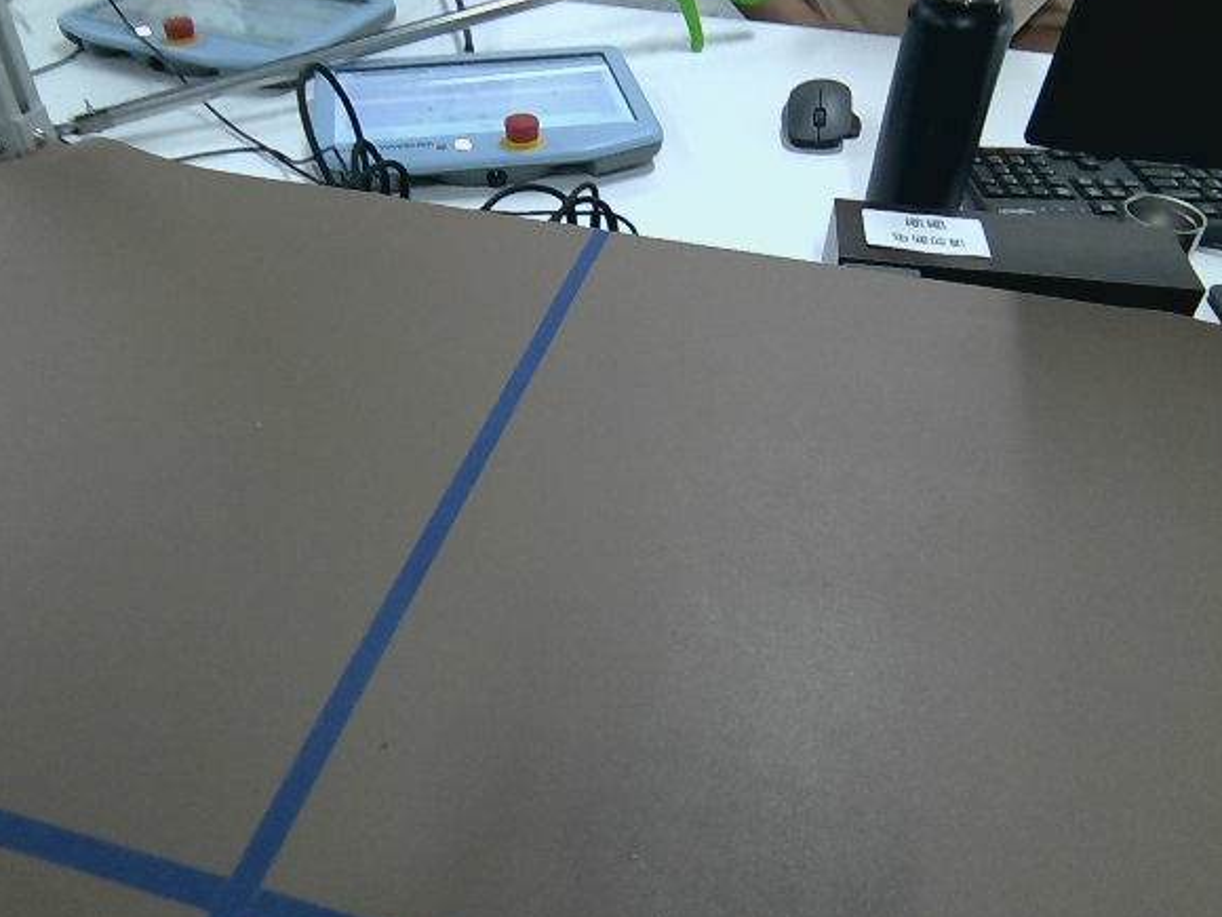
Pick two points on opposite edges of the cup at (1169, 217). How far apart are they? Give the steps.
Real size ≈ 4.9 cm
Endpoints: (1133, 196), (1200, 235)
Size in pixels = sqrt((1200 - 1133)^2 + (235 - 196)^2) = 78 px
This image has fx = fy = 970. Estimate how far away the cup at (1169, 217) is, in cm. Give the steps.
Depth = focal length * real size / size in pixels = 970 * 4.9 / 78 = 60.9 cm
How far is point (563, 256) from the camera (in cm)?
50.4
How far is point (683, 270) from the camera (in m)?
0.50
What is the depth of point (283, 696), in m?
0.33
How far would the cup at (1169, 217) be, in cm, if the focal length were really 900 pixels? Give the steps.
Depth = focal length * real size / size in pixels = 900 * 4.9 / 78 = 56.5 cm
